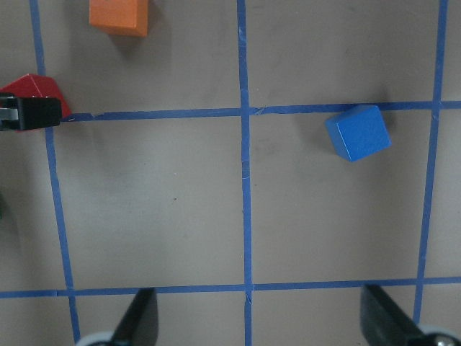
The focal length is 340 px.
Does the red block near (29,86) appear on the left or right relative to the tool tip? Left.
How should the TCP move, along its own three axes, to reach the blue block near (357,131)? Right by 12.6 centimetres, up by 8.0 centimetres and forward by 21.9 centimetres.
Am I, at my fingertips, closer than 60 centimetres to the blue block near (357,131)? Yes.
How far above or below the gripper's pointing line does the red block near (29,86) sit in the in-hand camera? Up by 12.9 centimetres.
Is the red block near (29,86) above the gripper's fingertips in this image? Yes.
